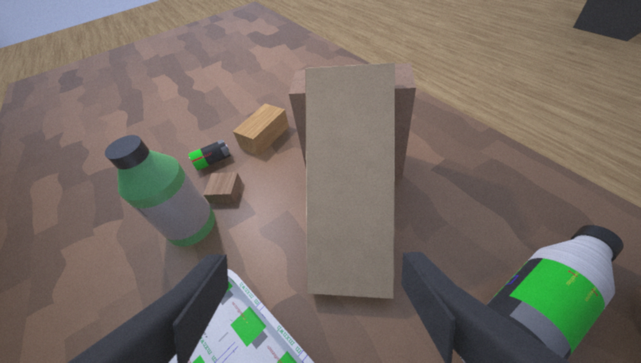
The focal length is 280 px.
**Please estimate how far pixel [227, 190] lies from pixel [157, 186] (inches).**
3.7

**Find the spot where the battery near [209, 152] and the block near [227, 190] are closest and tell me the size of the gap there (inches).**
1.2

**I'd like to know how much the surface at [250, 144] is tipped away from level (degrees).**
90

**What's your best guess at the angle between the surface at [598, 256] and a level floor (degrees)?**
24

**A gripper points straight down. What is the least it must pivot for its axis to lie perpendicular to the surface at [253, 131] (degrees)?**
0

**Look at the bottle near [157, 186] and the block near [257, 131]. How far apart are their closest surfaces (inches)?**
3.9

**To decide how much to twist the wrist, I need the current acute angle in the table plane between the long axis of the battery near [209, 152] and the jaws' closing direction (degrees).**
28

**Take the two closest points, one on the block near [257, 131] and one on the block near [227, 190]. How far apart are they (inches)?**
1.9

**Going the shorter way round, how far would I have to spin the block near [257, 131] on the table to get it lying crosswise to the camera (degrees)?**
58

